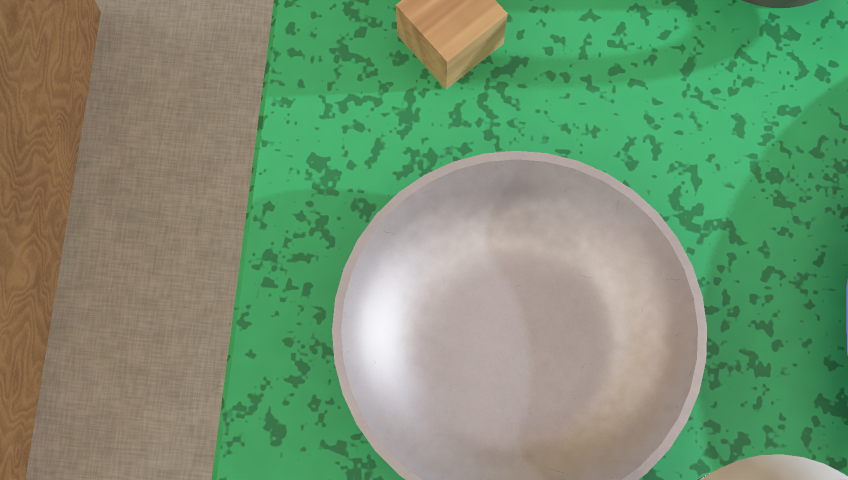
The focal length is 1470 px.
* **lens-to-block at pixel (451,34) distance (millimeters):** 506
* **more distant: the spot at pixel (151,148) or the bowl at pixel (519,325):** spot at pixel (151,148)
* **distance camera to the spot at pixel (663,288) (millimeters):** 495
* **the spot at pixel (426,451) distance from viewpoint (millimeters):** 484
